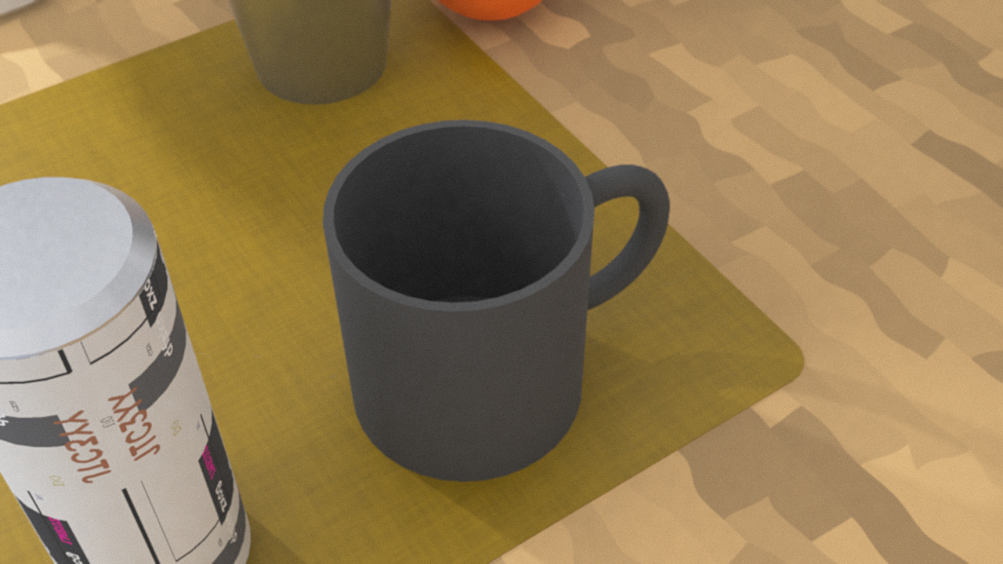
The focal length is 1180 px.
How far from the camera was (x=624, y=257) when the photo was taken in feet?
1.29

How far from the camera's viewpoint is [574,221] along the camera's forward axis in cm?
35.3

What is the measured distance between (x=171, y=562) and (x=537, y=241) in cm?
15.0

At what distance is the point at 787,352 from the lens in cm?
40.4

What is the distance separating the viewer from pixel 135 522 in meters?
0.29

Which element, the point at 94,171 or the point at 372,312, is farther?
the point at 94,171

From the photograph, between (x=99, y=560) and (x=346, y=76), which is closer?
(x=99, y=560)

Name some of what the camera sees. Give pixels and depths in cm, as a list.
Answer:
- mug (466,247): 39.8 cm

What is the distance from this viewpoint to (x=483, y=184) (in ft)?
1.23

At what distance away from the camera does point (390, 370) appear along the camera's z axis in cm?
33.7

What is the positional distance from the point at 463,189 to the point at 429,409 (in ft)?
0.25

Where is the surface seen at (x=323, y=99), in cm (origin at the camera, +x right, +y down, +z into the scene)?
(-7.4, -7.6, 49.2)

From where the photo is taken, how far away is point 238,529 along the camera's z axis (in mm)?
336

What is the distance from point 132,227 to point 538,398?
138 mm

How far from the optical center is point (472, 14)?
51.4 centimetres

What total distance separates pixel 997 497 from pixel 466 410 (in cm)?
16.8

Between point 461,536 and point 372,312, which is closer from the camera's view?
point 372,312

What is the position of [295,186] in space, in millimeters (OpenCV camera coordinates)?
(-80, -37, 461)
